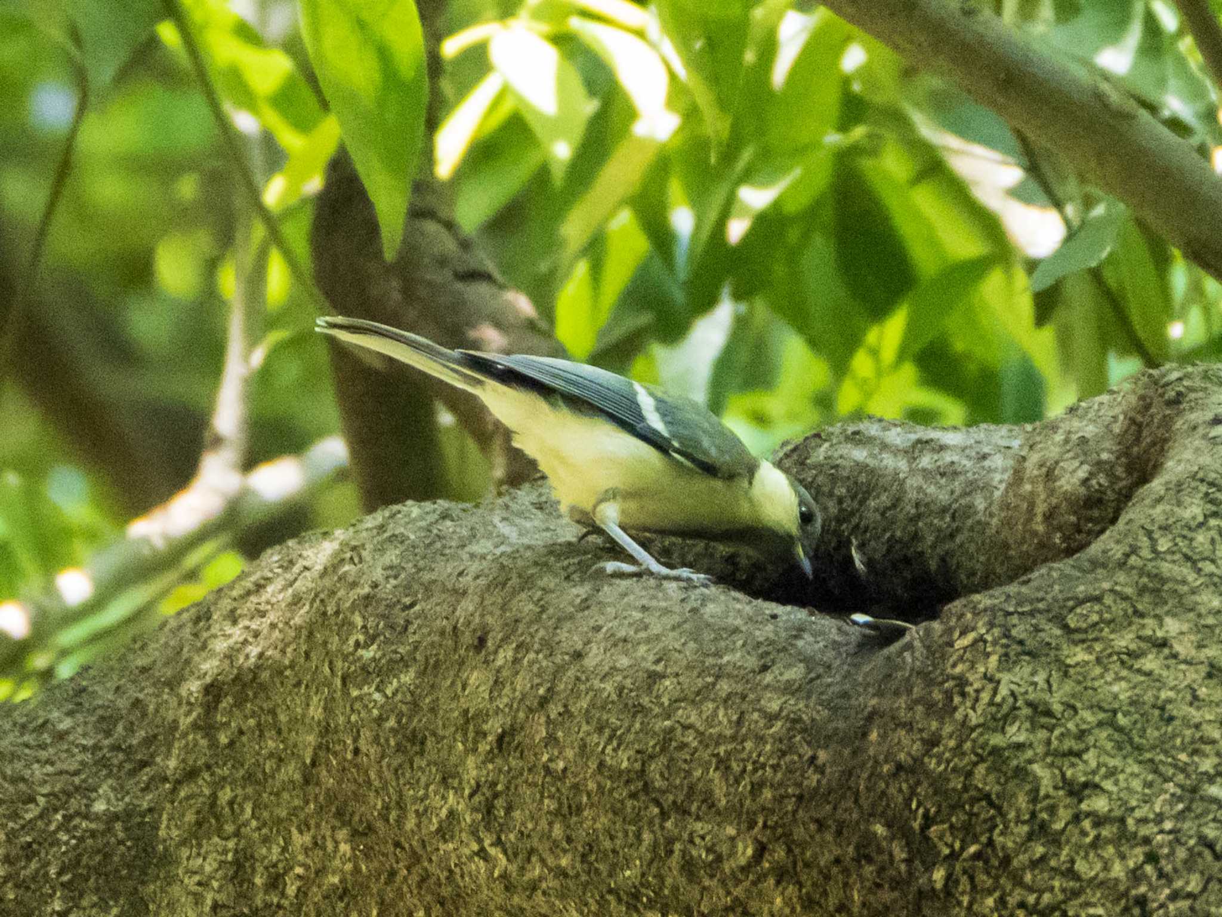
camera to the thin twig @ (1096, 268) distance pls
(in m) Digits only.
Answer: 0.492
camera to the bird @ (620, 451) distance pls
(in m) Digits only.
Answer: 0.473
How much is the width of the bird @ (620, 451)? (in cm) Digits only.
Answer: 3.9
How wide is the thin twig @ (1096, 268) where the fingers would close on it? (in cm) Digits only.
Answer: 0.4
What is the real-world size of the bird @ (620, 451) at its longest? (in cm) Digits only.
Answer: 13.7
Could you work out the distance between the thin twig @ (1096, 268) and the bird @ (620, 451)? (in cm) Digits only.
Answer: 13.6
